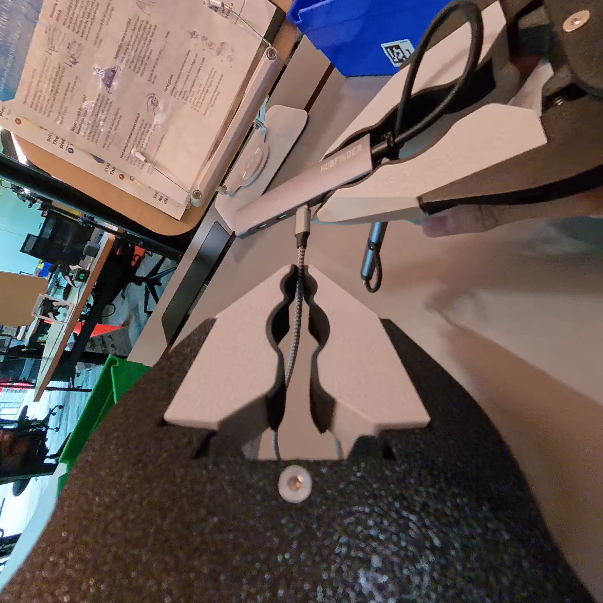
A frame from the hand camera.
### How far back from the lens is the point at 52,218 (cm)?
222.2 centimeters

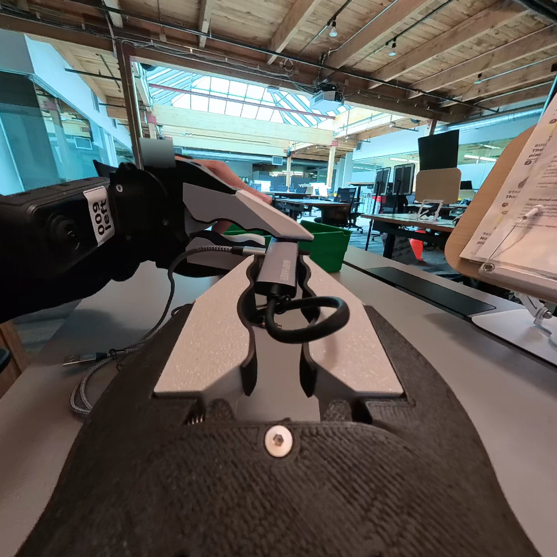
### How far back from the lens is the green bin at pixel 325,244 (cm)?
52.9 centimeters

